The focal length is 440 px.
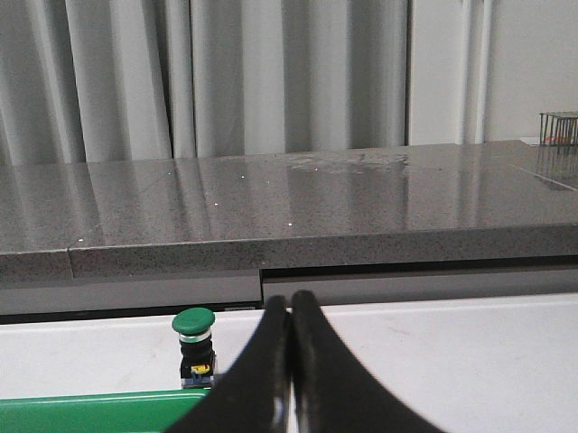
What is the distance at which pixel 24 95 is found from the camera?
1.109m

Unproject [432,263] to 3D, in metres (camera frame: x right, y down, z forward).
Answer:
(0.183, 0.073, 0.559)

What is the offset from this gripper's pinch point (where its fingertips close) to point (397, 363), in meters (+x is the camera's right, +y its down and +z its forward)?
(0.109, 0.125, 0.331)

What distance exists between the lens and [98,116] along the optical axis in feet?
3.651

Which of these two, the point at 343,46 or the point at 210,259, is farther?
the point at 343,46

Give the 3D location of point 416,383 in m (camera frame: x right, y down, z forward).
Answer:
(0.121, 0.165, 0.416)

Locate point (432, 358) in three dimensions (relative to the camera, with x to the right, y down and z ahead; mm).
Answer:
(147, 154, 453)

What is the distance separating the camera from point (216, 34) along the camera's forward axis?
1055mm

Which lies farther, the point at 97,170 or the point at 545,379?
the point at 97,170

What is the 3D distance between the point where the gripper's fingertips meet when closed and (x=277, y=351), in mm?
33

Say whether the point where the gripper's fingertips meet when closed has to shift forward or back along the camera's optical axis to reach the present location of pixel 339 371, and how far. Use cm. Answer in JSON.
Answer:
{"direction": "back", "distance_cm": 4.0}

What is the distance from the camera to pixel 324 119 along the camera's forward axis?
1134 mm

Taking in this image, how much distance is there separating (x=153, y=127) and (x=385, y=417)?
1.121 meters

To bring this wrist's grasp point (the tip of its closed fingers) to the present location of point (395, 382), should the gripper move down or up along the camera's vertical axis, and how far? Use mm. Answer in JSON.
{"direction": "down", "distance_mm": 134}

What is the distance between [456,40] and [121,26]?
78.6 centimetres

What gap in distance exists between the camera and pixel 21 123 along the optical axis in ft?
3.672

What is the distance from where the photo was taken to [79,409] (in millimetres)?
378

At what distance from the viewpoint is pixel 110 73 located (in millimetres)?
1099

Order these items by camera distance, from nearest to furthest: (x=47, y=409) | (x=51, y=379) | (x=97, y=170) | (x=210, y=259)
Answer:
(x=47, y=409) → (x=51, y=379) → (x=210, y=259) → (x=97, y=170)

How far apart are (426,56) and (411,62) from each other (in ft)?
0.123

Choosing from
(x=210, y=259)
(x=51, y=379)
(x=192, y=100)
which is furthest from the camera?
(x=192, y=100)

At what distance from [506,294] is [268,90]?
0.736 meters

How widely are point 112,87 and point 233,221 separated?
2.266ft

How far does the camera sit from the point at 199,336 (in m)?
0.396

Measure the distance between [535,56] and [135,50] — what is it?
37.24 inches

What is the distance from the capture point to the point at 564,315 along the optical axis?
0.517 meters

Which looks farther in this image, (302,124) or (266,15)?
(302,124)
